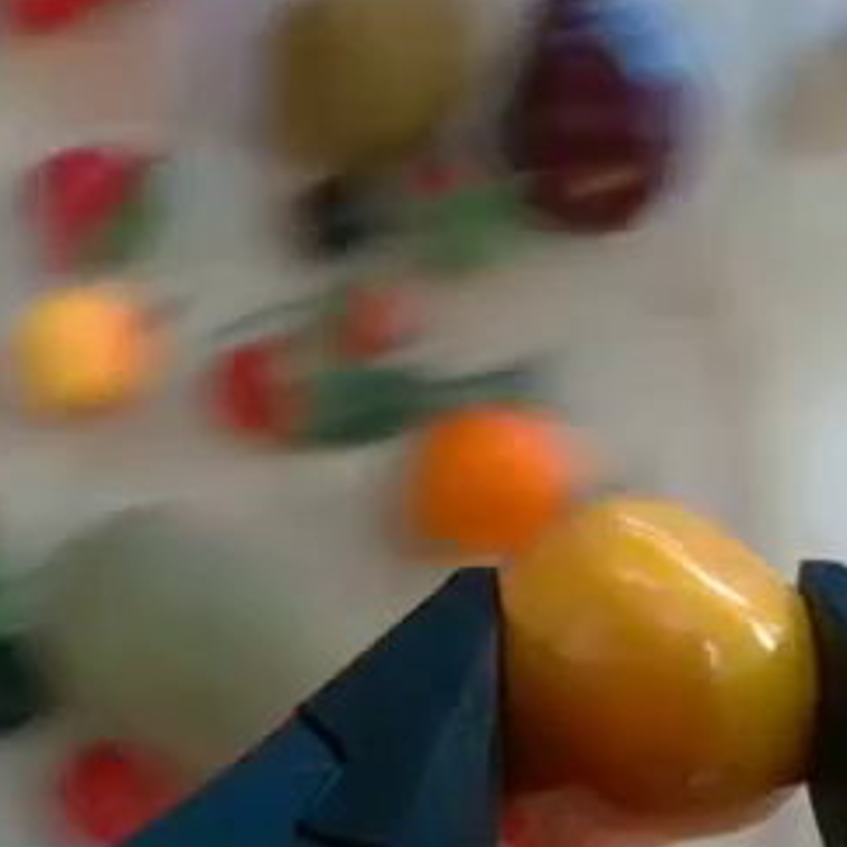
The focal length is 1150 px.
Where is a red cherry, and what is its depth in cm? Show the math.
Pixel: (124, 785)
Opposite edges: (71, 834), (148, 758)
Apparent size = √((148 - 71)² + (834 - 758)²) = 108 px
Physical size ≈ 2.3 cm
Depth = focal length × physical size / apparent size = 1150 × 2.3 / 108 = 24.5 cm
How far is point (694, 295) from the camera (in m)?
0.405
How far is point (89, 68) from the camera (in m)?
0.341
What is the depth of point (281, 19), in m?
0.331
